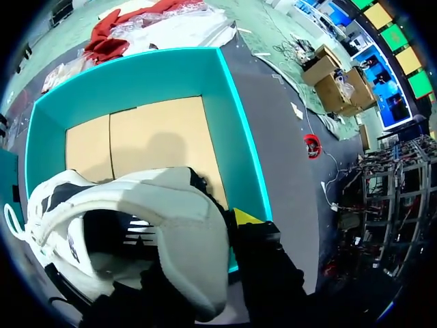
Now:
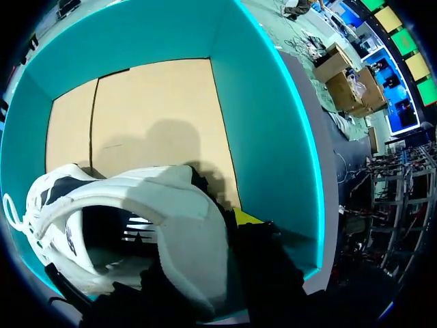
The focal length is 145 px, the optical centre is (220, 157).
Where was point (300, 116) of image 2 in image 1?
[253, 163]
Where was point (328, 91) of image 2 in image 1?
[316, 93]
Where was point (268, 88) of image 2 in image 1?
[238, 141]
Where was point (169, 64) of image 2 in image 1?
[169, 102]
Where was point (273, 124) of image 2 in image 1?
[241, 163]
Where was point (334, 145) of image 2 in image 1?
[324, 146]
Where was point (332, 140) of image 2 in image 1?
[322, 141]
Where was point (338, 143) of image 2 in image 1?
[328, 143]
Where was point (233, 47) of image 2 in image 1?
[217, 98]
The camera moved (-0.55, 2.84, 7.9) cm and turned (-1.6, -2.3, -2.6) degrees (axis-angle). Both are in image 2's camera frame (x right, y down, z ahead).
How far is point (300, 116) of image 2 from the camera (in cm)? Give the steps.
In image 1: (253, 163)
Lens distortion: too large to triangulate
Depth by eye ≈ 7.5 cm
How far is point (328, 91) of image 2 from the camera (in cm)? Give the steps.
In image 1: (316, 93)
Lens distortion: too large to triangulate
Depth by eye ≈ 149.5 cm
